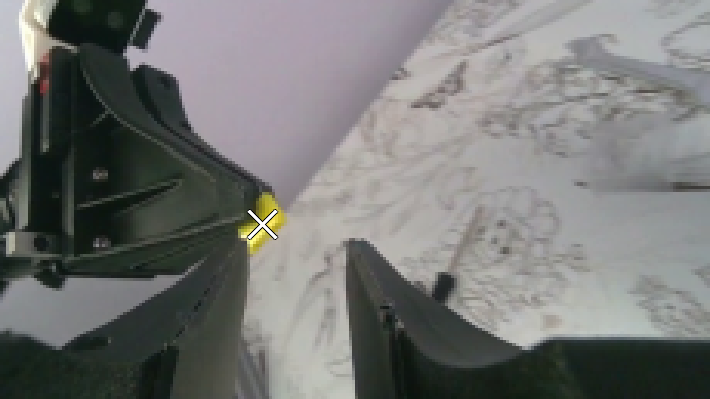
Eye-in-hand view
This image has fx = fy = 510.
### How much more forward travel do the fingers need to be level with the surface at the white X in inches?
0.7in

